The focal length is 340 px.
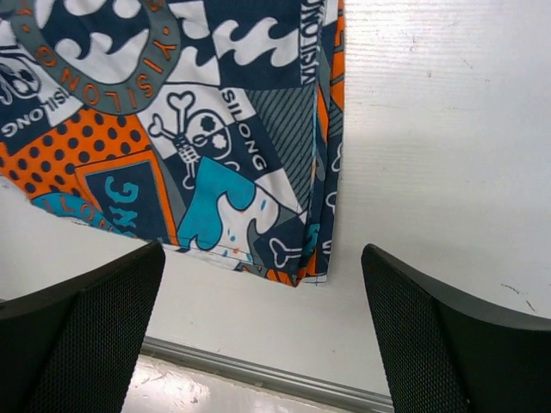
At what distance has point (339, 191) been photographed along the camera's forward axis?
306 millimetres

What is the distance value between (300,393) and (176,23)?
40.3 centimetres

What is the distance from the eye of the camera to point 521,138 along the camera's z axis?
252 mm

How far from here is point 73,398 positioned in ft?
0.279

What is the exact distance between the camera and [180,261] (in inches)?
15.18

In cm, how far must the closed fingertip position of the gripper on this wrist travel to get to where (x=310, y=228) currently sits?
16.0

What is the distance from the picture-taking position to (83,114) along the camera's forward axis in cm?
34.3

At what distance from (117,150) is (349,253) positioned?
25.4 centimetres

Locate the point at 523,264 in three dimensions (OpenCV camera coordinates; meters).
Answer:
(0.204, 0.044, 0.275)

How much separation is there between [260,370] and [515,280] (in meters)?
0.280

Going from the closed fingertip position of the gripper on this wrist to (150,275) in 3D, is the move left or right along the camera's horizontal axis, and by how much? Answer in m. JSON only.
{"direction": "left", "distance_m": 0.044}

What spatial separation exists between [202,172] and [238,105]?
7.2 cm

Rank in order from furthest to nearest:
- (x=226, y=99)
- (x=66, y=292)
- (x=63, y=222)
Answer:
(x=63, y=222), (x=226, y=99), (x=66, y=292)

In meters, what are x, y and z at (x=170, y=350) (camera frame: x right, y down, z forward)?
(-0.137, 0.180, 0.433)

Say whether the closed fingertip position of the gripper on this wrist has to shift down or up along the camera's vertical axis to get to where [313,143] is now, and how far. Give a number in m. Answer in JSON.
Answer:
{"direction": "up", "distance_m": 0.076}

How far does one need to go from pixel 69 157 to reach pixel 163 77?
0.141 metres

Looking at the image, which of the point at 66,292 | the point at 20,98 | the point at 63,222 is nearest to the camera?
the point at 66,292

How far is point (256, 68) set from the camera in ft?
0.928

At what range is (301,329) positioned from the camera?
1.182 feet

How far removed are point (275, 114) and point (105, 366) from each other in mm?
240

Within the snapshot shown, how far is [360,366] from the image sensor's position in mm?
351

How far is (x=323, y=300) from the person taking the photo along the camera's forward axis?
1.124 ft

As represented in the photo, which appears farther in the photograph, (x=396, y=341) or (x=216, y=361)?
(x=216, y=361)

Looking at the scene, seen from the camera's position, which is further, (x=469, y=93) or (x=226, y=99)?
(x=226, y=99)

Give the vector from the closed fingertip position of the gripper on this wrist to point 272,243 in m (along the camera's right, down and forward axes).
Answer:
(0.003, 0.013, 0.156)

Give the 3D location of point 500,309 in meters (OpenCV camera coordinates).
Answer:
(0.054, 0.024, 0.081)

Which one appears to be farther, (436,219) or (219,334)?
(219,334)
